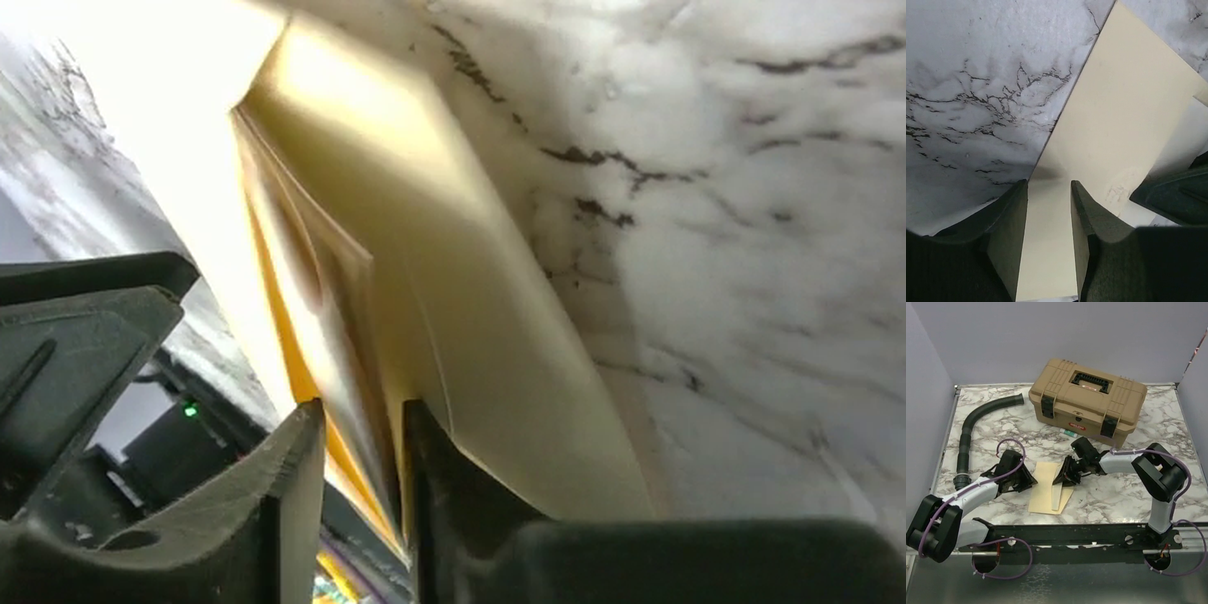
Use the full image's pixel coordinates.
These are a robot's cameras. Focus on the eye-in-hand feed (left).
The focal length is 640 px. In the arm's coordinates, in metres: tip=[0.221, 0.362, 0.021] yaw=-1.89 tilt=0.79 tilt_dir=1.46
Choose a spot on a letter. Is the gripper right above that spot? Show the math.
Letter: at (320, 293)
Where the gripper would land: (361, 412)
Gap right in the picture ≈ -0.006 m
Gap up in the picture ≈ 0.043 m
Picture right, in the arm's axes = (cos(yaw), sin(yaw)) = (cos(-1.89), sin(-1.89)) = (-0.314, -0.949)
Picture up, in the arm's axes = (-sin(yaw), cos(yaw)) = (0.949, -0.314)
Move = gap right × picture right + gap up × picture up = -0.006 × (-0.314, -0.949) + 0.043 × (0.949, -0.314) = (0.043, -0.008) m
Target = tip + move = (0.221, 0.362) + (0.043, -0.008) = (0.264, 0.354) m
Distance to move = √(0.043² + (-0.008)²) = 0.044 m
Lined up (within 0.02 m)? 0.044 ≥ 0.02, so no
